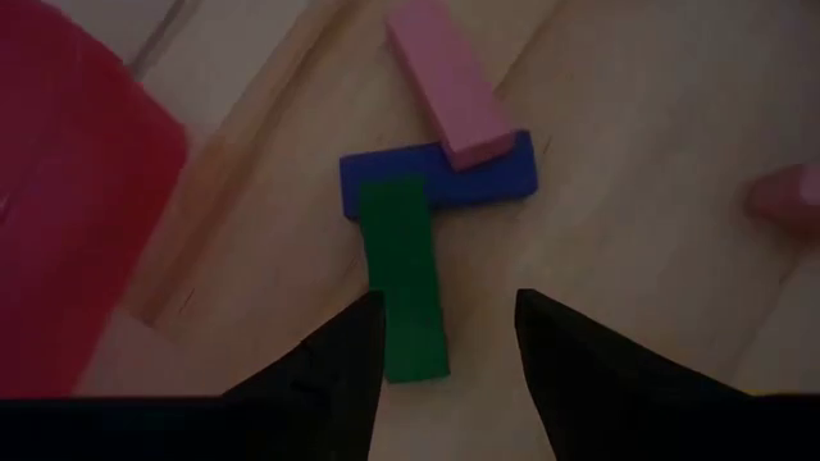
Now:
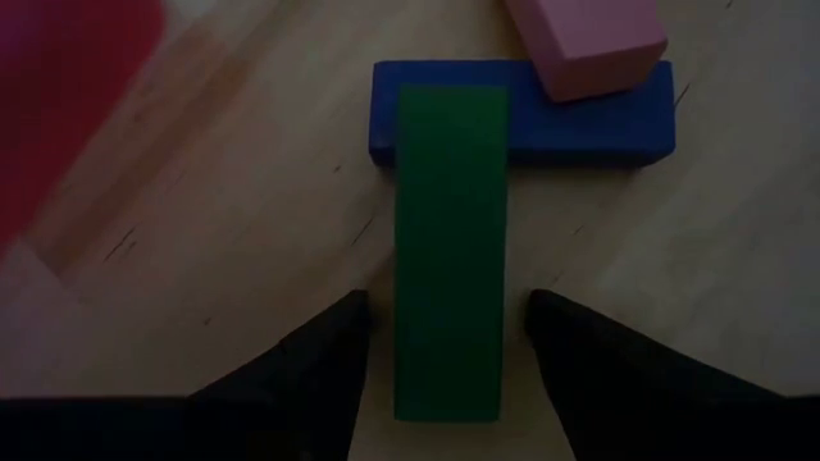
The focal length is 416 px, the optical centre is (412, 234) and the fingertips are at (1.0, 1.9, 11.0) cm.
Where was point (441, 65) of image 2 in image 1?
[382, 155]
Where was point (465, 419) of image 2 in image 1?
[427, 373]
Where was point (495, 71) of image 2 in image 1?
[416, 154]
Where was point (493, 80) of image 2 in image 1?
[416, 160]
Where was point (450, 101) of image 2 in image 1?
[388, 186]
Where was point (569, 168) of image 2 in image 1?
[479, 204]
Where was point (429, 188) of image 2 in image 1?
[384, 241]
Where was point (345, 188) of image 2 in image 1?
[334, 239]
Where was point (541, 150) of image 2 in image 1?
[453, 201]
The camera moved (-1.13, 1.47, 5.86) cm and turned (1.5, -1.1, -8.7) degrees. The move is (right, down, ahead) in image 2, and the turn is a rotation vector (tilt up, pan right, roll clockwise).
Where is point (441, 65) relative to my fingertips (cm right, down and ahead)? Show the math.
Match in image 1: (382, 155)
Lens distortion: small
With the camera's turn undone = (382, 155) rotated by (-1.5, 1.1, 8.7) degrees = (402, 163)
Disparity in y = 163 - 65 = 98 px
Pixels from centre = 163 - 234 = -71 px
Depth = (focal length * move down - pixels from centre * move ahead) / disparity = (416 * 1.47 - (-71) * 5.86) / 98 = (611.52 - (-416.06)) / 98 = 1027.58 / 98 = 10.5 cm
Right of the camera = (x - centre x) * depth / focal length = (441 - 412) * 10.5 / 416 = 0.7 cm
Down from the camera = (y - centre y) * depth / focal length = (65 - 234) * 10.5 / 416 = -4.3 cm
From the fingertips = (right, down, depth) - fingertips = (0.7, -4.3, 10.5) - (1.0, 1.9, 11.0) = (-0.3, -6.2, -0.5) cm
Between the fingers? no
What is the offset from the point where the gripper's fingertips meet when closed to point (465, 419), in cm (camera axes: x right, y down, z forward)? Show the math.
Match in image 1: (427, 373)
Lens distortion: small
With the camera's turn undone = (427, 373) rotated by (-1.5, 1.1, 8.7) degrees = (413, 387)
Disparity in x = 413 - 465 = -52 px
Pixels from centre = 413 - 412 = 1 px
Depth = (focal length * move right - pixels from centre * move ahead) / disparity = (416 * (-1.13) - 1 * 5.86) / (-52) = (-470.08 - 5.86) / (-52) = -475.94 / (-52) = 9.2 cm
Right of the camera = (x - centre x) * depth / focal length = (465 - 412) * 9.2 / 416 = 1.2 cm
Down from the camera = (y - centre y) * depth / focal length = (419 - 234) * 9.2 / 416 = 4.1 cm
From the fingertips = (right, down, depth) - fingertips = (1.2, 4.1, 9.2) - (1.0, 1.9, 11.0) = (0.2, 2.2, -1.8) cm
Between the fingers? maybe
